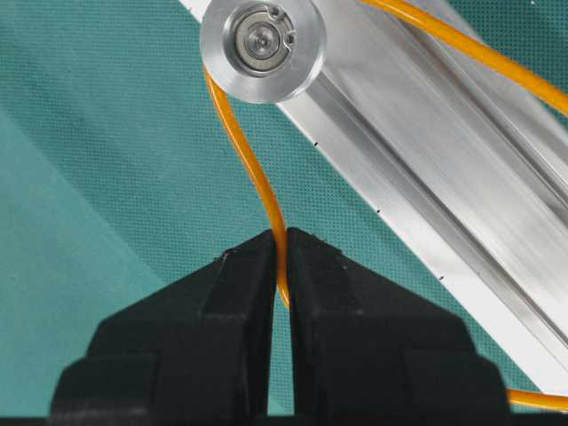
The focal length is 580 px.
The flanged pulley — depth? (in inches) Number only. If something is missing from the image, reply 'can't see it'.
=> 6.0
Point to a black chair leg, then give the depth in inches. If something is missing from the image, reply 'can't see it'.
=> can't see it
